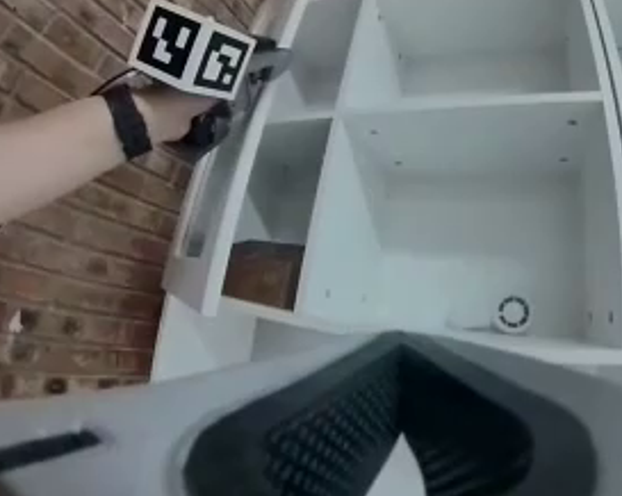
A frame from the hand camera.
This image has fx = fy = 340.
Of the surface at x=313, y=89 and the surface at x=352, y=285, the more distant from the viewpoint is the surface at x=313, y=89.
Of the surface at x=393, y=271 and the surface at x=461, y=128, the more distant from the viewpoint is the surface at x=393, y=271.
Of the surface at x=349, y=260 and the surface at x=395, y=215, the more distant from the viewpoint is the surface at x=395, y=215.
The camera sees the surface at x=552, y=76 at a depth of 0.544 metres.
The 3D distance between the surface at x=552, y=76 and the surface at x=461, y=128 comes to 0.342 metres.
